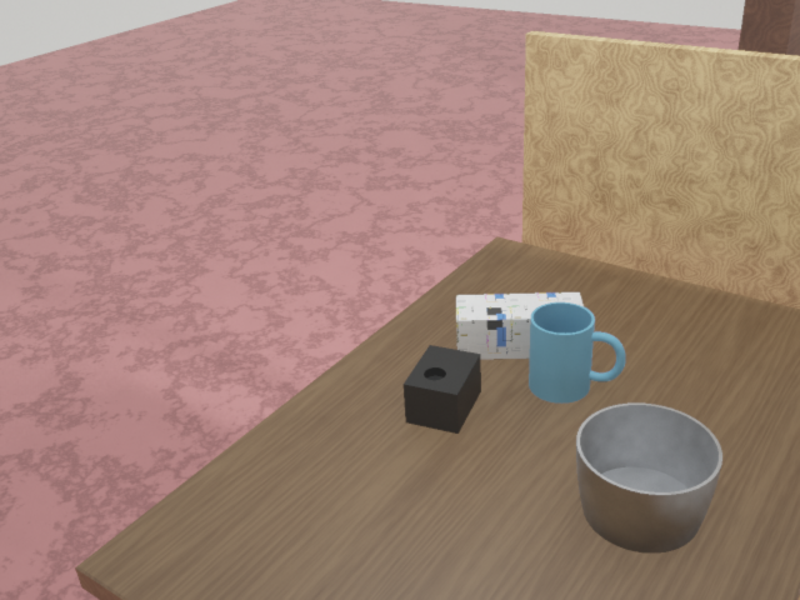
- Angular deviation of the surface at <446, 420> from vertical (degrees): 0°
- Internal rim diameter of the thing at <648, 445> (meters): 0.119 m
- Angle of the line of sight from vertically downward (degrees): 60°
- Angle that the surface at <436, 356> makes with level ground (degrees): 0°
